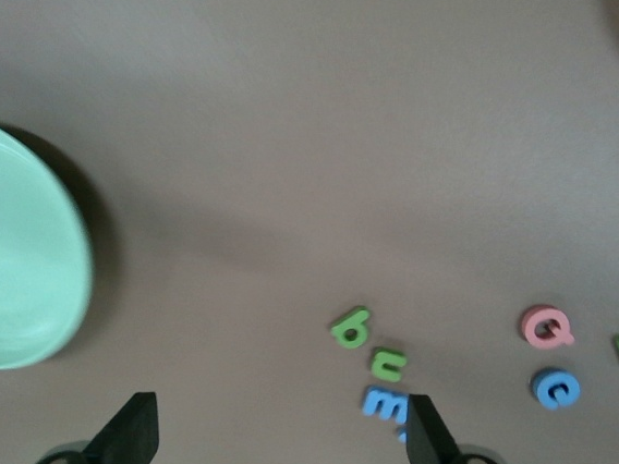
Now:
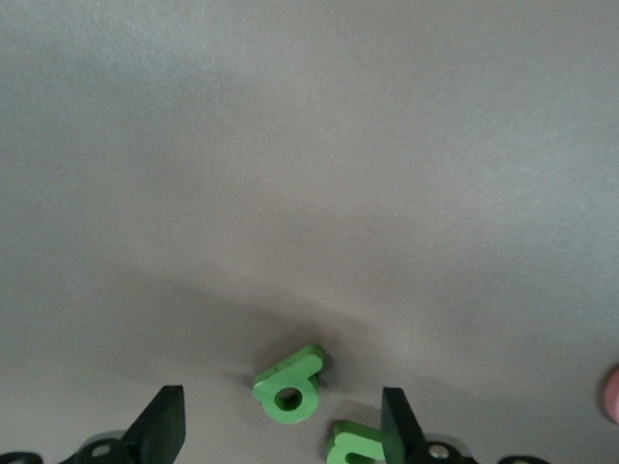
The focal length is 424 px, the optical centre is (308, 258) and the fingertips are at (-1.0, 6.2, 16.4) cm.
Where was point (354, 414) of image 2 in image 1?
[387, 342]
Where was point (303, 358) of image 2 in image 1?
[358, 312]
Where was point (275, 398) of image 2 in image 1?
[343, 334]
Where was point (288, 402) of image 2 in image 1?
[350, 336]
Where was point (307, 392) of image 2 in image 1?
[361, 331]
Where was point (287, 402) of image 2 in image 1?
[349, 337]
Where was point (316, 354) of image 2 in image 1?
[365, 310]
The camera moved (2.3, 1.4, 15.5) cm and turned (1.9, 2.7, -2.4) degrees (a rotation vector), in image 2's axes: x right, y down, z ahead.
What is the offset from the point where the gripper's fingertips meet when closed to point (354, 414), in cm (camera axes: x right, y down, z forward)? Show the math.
Same point in image 1: (387, 342)
Lens distortion: small
Without the rotation = (387, 342) rotated by (-1.9, -2.7, 2.4) degrees = (363, 359)
Parallax in y = 359 − 414 = -55 px
Pixels from centre = 359 − 258 = 101 px
Depth = (focal length × move down − pixels from centre × move ahead) ÷ parallax = (424 × 1.4 − 101 × 15.5) ÷ (-55) = (593.6 − 1565.5) ÷ (-55) = -971.9 ÷ (-55) = 17.7 cm
Right of the camera = (x − centre x) × depth ÷ focal length = (354 − 308) × 17.7 ÷ 424 = 1.9 cm
Down from the camera = (y − centre y) × depth ÷ focal length = (414 − 258) × 17.7 ÷ 424 = 6.5 cm
Offset = (right, down, depth) − fingertips = (1.9, 6.5, 17.7) − (-1.0, 6.2, 16.4) = (2.9, 0.3, 1.3) cm
Is that point where the fingertips would close? maybe
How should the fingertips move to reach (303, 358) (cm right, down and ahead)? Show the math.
Same point in image 1: (358, 312)
Lens distortion: small
Without the rotation = (358, 312) rotated by (-1.9, -2.7, 2.4) degrees = (335, 328)
Parallax in x = 335 − 303 = 32 px
Pixels from centre = 335 − 308 = 27 px
Depth = (focal length × move right − pixels from centre × move ahead) ÷ parallax = (424 × 2.3 − 27 × 15.5) ÷ 32 = (975.2 − 418.5) ÷ 32 = 556.7 ÷ 32 = 17.4 cm
Right of the camera = (x − centre x) × depth ÷ focal length = (303 − 308) × 17.4 ÷ 424 = -0.2 cm
Down from the camera = (y − centre y) × depth ÷ focal length = (358 − 258) × 17.4 ÷ 424 = 4.1 cm
Offset = (right, down, depth) − fingertips = (-0.2, 4.1, 17.4) − (-1.0, 6.2, 16.4) = (0.8, -2.1, 1.0) cm
Is that point where the fingertips would close? no
